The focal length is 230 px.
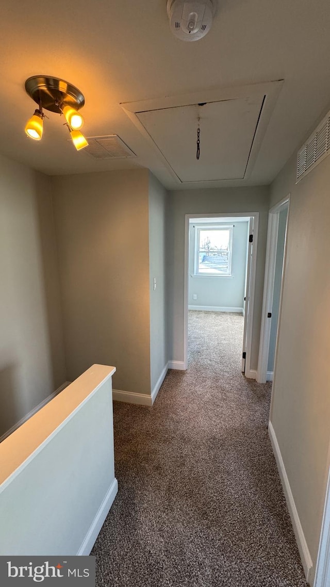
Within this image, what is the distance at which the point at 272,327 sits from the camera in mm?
2805

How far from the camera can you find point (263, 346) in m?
2.83

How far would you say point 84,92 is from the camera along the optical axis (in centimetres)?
111

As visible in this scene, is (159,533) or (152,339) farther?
(152,339)

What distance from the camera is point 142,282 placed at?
2.32 meters

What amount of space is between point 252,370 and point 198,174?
7.90ft

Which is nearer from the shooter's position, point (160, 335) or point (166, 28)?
point (166, 28)

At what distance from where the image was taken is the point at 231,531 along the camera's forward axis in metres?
1.39

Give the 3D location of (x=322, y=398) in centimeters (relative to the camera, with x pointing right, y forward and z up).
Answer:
(77, 115, -52)

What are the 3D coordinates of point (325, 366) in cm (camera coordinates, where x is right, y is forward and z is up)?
(77, 113, -35)

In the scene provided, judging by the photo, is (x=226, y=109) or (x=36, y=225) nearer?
(x=226, y=109)

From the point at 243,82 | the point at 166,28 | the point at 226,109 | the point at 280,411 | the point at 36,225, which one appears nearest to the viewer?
the point at 166,28

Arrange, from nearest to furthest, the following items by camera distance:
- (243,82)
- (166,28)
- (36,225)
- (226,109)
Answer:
1. (166,28)
2. (243,82)
3. (226,109)
4. (36,225)

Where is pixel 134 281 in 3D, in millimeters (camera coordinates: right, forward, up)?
(-300, 2334, 120)

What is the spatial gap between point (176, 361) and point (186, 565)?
2096mm

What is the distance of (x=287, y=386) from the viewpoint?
5.56 feet

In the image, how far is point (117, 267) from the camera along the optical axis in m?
2.36

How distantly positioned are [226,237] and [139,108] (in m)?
5.13

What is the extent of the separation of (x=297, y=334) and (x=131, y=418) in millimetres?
1753

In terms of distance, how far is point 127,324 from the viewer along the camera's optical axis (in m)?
2.45

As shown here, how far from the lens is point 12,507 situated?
0.81 metres

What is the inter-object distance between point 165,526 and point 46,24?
241cm

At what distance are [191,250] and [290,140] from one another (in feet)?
15.6
